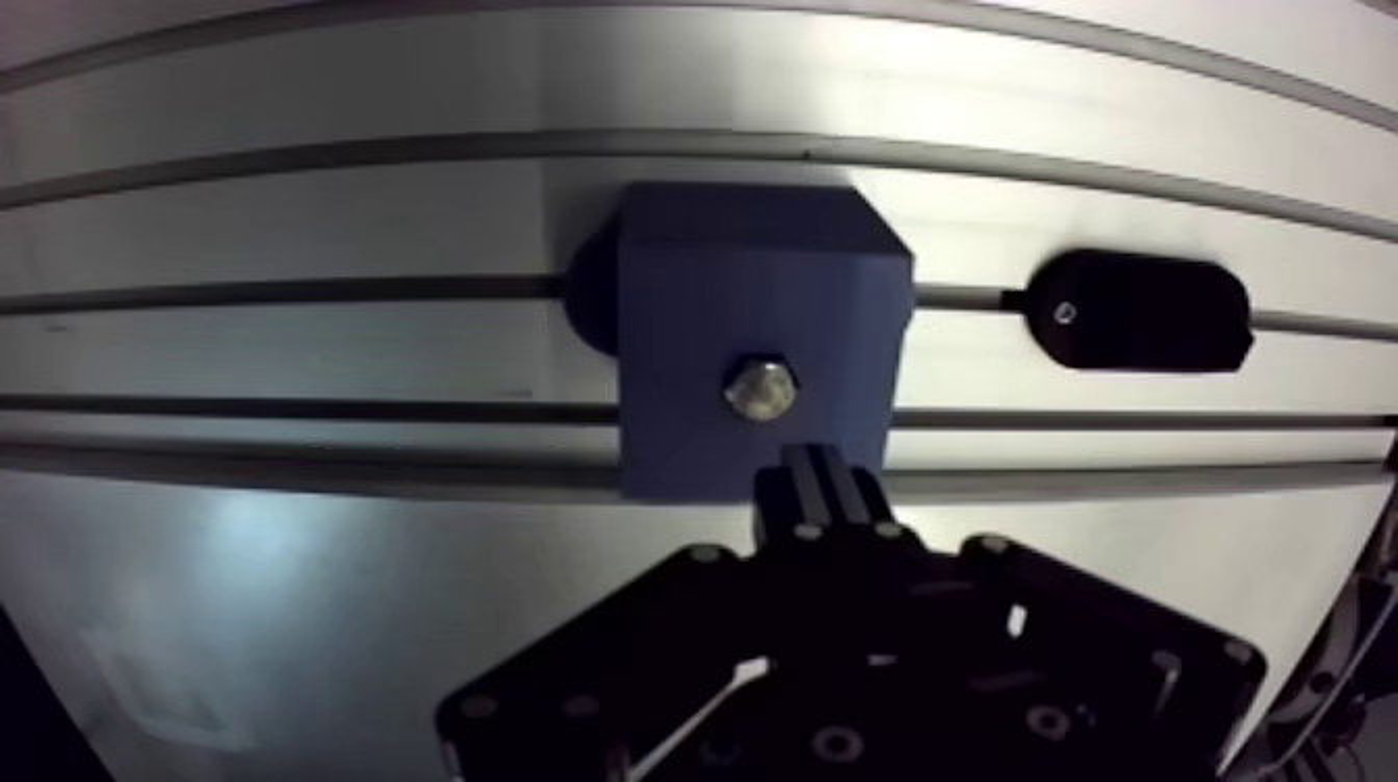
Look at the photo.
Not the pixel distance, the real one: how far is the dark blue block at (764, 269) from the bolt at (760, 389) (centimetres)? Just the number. 3.2
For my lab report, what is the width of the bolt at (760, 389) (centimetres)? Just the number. 1.9
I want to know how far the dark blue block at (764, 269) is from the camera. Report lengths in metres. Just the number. 0.194
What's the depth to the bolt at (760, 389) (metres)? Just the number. 0.206
